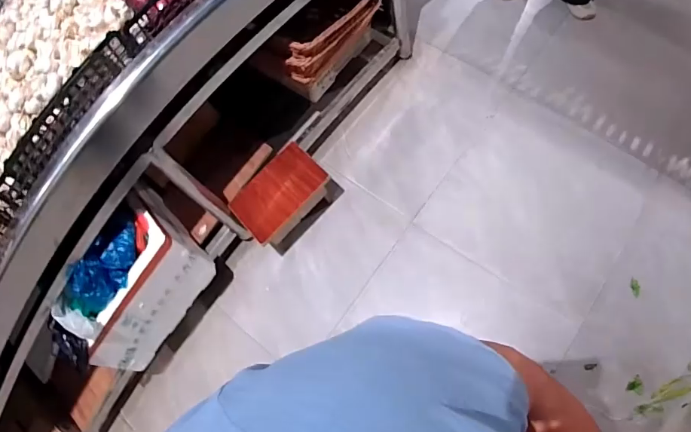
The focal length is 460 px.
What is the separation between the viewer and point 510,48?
5.164 ft

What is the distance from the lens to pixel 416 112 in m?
1.512

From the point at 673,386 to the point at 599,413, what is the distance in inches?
9.64

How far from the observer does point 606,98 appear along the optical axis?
1.402 meters

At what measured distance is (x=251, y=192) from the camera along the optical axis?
137.6cm

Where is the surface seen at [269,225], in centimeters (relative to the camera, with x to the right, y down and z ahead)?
(-21.7, 2.9, 129.6)

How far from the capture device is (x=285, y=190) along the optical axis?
1.328 meters

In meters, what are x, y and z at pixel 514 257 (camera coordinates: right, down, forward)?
(0.497, 0.129, 1.309)

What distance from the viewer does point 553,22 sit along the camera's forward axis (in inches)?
62.08

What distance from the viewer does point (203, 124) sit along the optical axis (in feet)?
4.683

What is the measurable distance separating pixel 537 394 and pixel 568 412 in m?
0.031

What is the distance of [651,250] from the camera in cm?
119.8

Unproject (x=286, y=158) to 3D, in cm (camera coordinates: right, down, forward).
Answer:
(-18.1, -16.5, 139.0)

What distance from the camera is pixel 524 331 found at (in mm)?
1278
